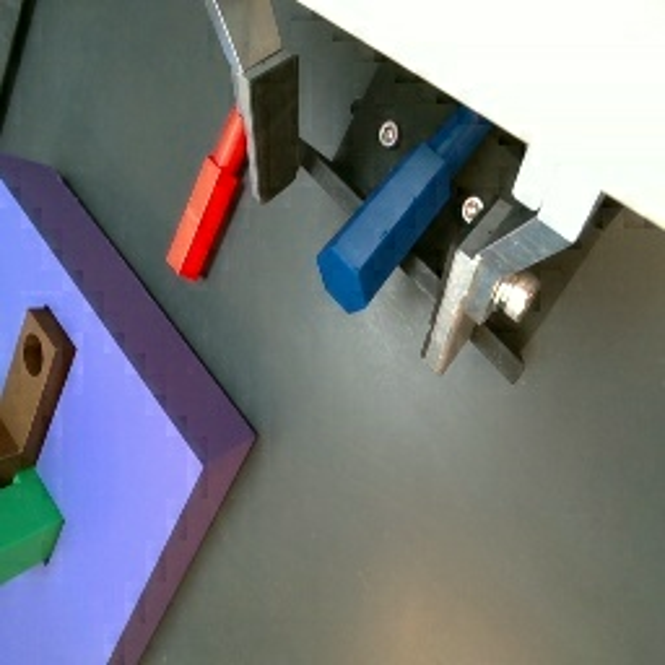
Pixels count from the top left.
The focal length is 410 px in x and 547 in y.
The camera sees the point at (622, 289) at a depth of 17.7 centimeters.
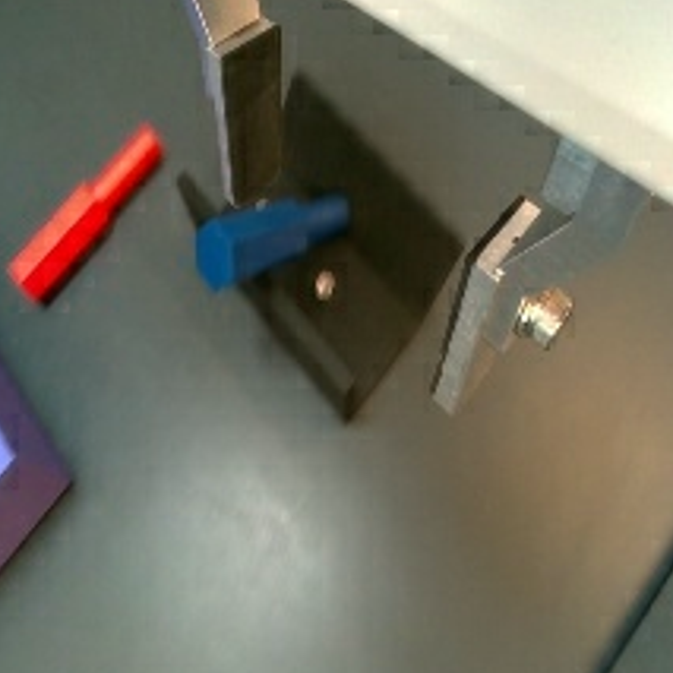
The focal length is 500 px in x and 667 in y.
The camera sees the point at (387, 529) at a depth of 24.8 centimeters.
